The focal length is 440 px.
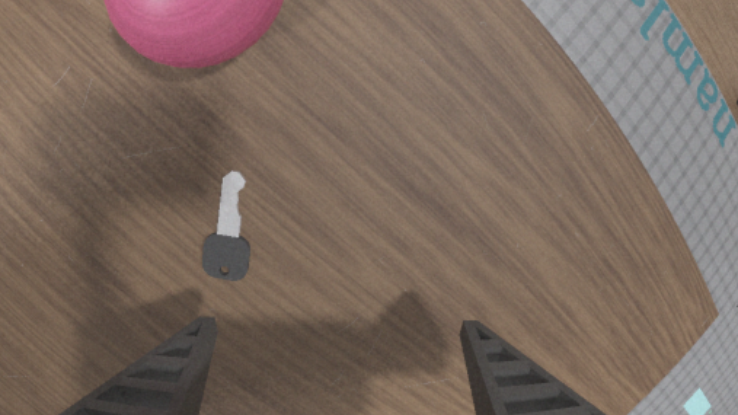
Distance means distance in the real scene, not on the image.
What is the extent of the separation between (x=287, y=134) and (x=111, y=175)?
73 millimetres

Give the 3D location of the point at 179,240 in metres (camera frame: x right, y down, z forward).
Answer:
(-0.075, 0.013, 0.163)

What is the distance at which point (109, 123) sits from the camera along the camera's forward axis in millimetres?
148

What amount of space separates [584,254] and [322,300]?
0.390 ft

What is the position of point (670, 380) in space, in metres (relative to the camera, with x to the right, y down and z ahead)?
(0.191, 0.107, 0.219)

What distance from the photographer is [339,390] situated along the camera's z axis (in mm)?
189

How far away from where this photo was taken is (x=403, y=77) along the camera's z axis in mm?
157

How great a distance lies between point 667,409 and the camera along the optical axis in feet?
0.743

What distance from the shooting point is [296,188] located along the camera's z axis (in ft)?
0.535

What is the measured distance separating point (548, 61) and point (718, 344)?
224mm

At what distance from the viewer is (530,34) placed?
15.7cm

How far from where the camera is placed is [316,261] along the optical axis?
17.1cm

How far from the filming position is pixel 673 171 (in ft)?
0.591

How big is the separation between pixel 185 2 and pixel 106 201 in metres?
0.099
